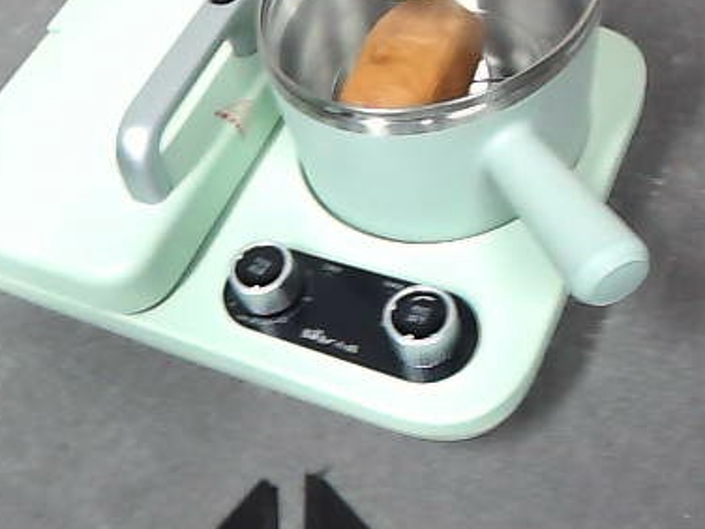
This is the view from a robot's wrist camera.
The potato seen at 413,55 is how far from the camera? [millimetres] approx. 384 mm
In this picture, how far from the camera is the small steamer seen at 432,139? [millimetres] approx. 365 mm
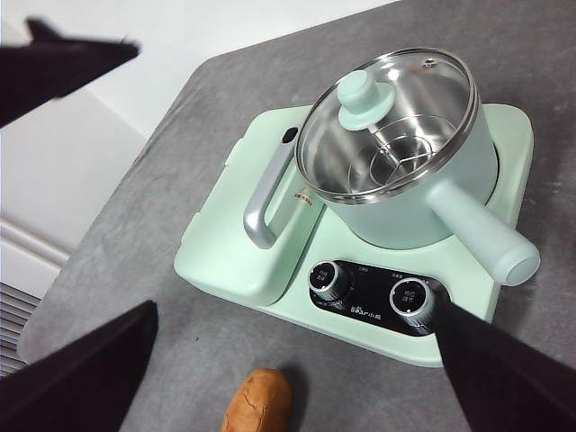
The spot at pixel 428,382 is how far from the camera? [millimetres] approx. 346 mm
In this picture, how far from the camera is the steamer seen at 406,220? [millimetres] approx. 321 mm
